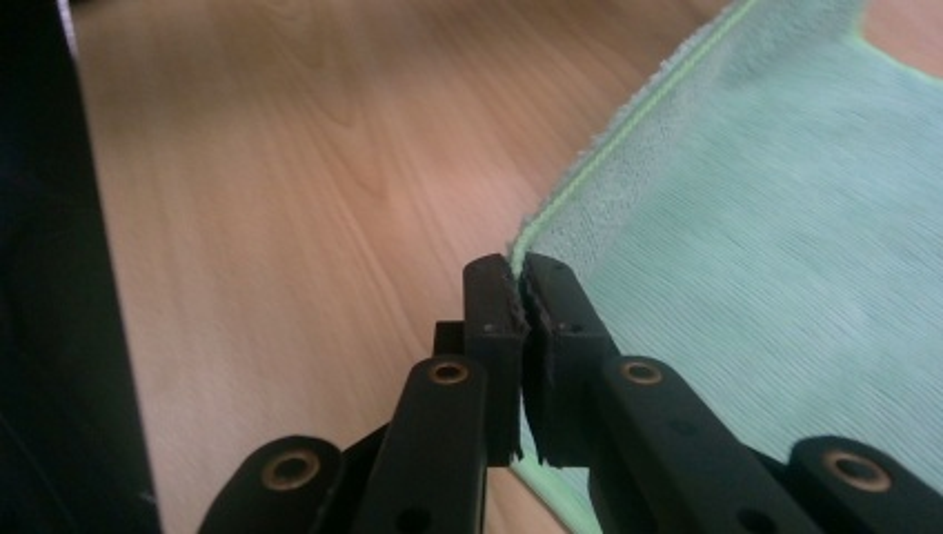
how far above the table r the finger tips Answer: approx. 0.054 metres
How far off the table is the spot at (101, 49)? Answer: approx. 0.000 metres
